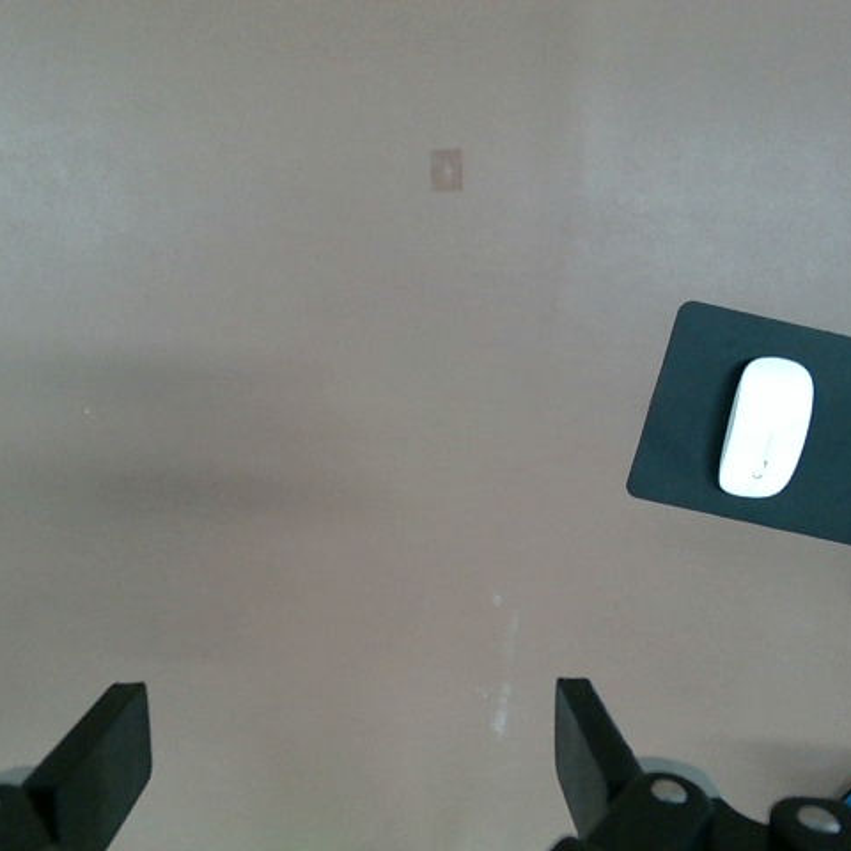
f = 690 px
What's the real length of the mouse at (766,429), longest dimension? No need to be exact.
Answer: Approximately 4 in
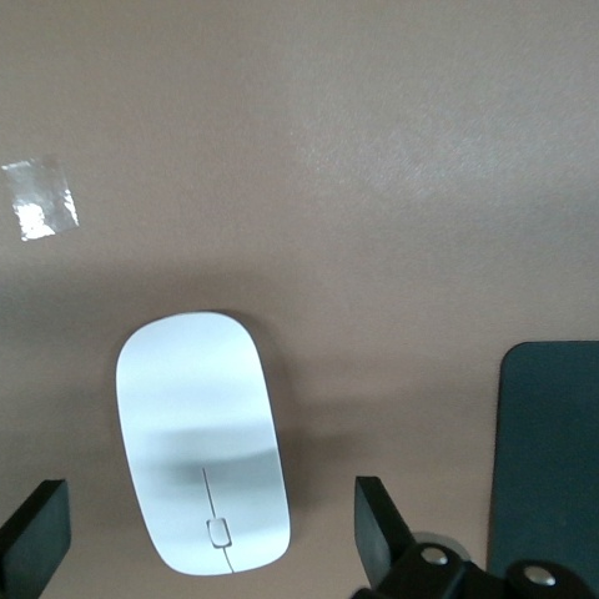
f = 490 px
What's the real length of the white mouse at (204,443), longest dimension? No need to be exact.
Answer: Approximately 4 in
